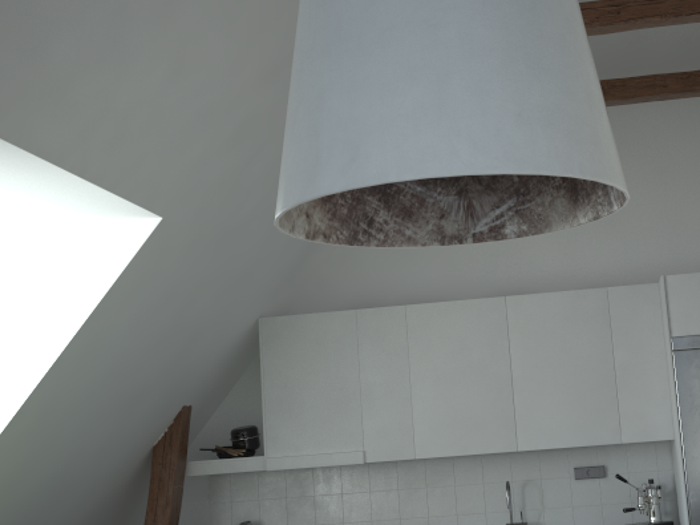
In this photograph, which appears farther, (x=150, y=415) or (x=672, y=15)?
(x=150, y=415)

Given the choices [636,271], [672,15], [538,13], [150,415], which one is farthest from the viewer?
[636,271]

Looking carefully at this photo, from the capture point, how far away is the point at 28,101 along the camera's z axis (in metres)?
3.91

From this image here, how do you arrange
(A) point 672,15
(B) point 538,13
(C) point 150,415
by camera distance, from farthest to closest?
(C) point 150,415 > (A) point 672,15 > (B) point 538,13

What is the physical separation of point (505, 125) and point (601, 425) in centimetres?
494

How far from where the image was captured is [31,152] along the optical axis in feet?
13.5

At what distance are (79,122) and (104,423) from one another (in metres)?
2.38

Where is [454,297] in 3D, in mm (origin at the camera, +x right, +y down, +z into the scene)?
(664, 219, 7432)

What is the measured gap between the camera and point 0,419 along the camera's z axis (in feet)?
17.3

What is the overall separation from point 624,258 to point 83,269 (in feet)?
11.3

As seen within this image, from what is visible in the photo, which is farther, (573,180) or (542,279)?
(542,279)

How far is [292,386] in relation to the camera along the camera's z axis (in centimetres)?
710

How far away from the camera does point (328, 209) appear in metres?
2.55

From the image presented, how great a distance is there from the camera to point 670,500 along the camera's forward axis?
6961 mm

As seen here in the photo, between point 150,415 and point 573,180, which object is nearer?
point 573,180

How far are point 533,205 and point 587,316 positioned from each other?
14.2ft

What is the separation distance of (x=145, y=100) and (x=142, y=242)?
0.93 metres

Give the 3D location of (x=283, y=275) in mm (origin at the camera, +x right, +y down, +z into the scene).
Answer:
(-391, 78, 7114)

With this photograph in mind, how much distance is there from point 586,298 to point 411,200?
4340mm

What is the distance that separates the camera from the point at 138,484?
7.29 m

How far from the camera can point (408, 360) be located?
22.9 ft

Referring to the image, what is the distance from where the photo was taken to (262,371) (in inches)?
282

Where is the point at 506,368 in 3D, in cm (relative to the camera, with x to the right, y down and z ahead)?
(91, 62, 683)
